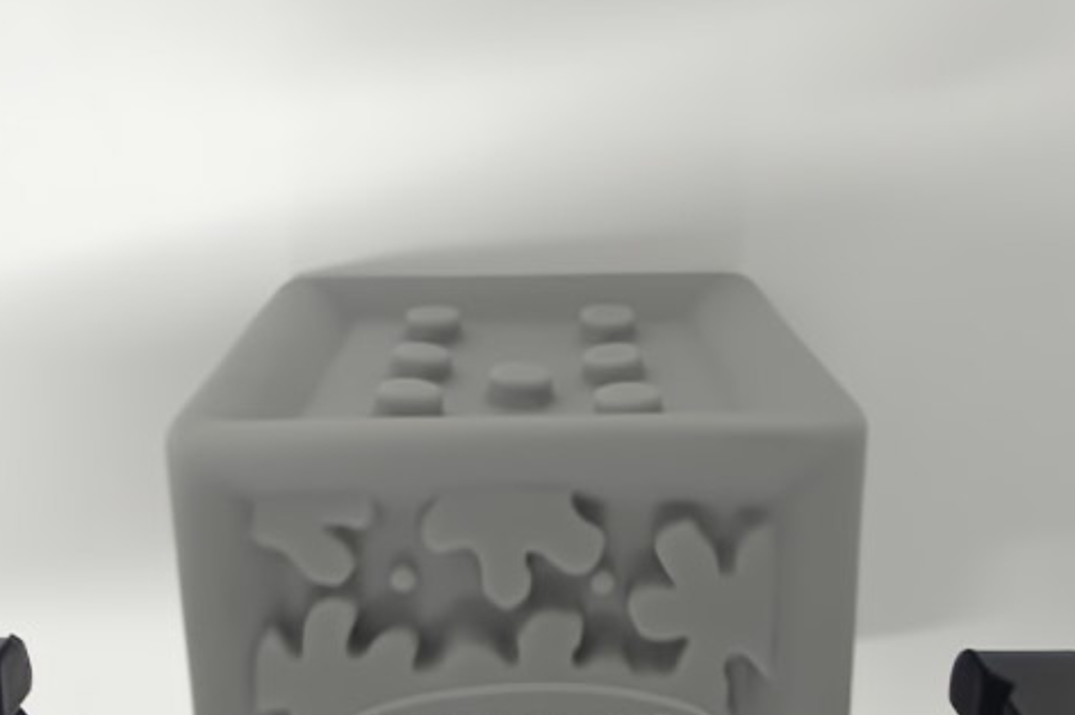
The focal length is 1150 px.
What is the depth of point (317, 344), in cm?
12.1
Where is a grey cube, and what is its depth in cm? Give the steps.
Position in the image: (518, 531)
Opposite edges: (183, 593), (855, 593)
Apparent size = 855 − 183 = 672 px
Actual size ≈ 5.5 cm
Depth = focal length × actual size ÷ apparent size = 1150 × 5.5 ÷ 672 = 9.4 cm
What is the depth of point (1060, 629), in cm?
15.3
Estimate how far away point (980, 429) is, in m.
0.145
